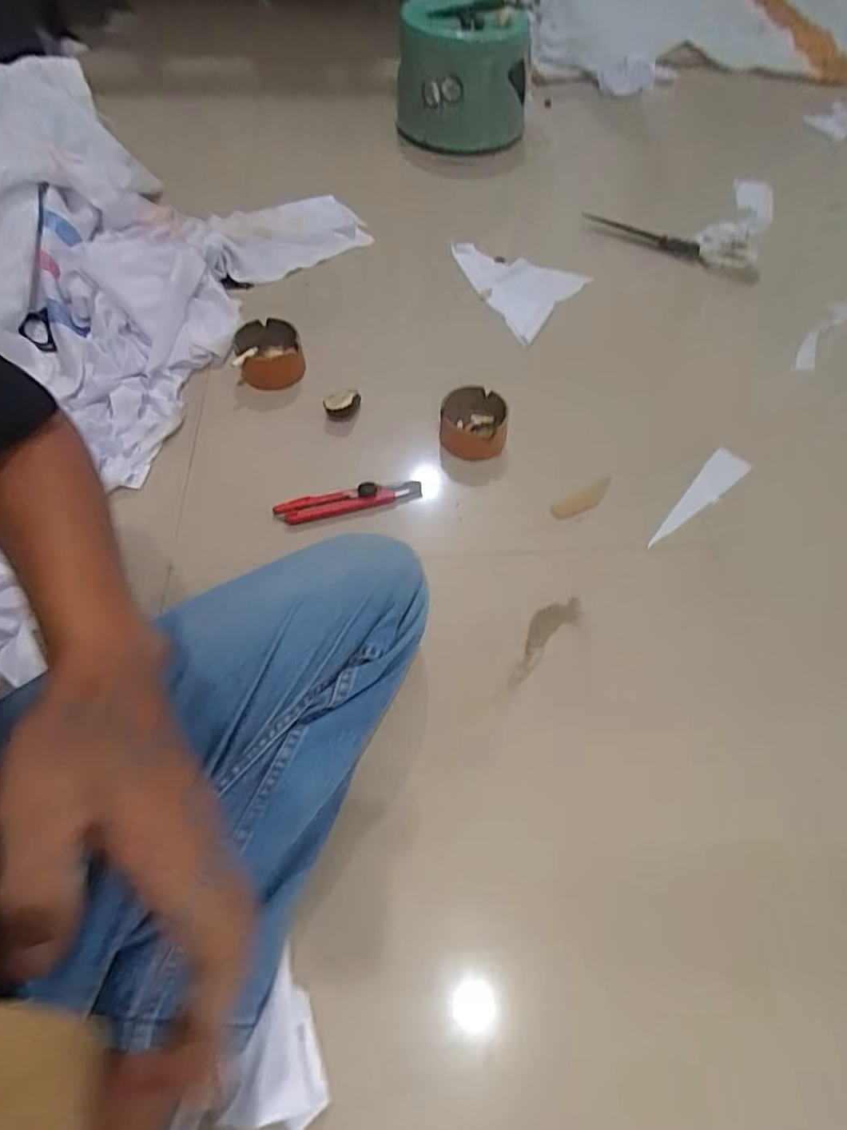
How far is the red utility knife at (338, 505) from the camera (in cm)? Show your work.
Edge pixels: (274, 517), (421, 484)
Actual span parallel to the image plane ≈ 17.0 cm
Apparent span = √((421 - 274)² + (517 - 484)²) = 151 px
Focal length ≈ 590 px
Depth = focal length · actual span / apparent span = 590 · 17.0 / 151 = 66.4 cm
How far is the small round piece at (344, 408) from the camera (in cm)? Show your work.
Edge pixels: (322, 403), (361, 403)
Actual span parallel to the image plane ≈ 4.9 cm
Apparent span = 361 - 322 = 39 px
Depth = focal length · actual span / apparent span = 590 · 4.9 / 39 = 74.1 cm
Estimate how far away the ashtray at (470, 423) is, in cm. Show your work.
Edge pixels: (473, 385), (473, 462)
Actual span parallel to the image plane ≈ 9.4 cm
Apparent span = 462 - 385 = 77 px
Depth = focal length · actual span / apparent span = 590 · 9.4 / 77 = 72.0 cm
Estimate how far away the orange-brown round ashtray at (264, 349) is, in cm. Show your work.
Edge pixels: (269, 317), (269, 391)
Actual span parallel to the image plane ≈ 9.6 cm
Apparent span = 391 - 317 = 74 px
Depth = focal length · actual span / apparent span = 590 · 9.6 / 74 = 76.5 cm
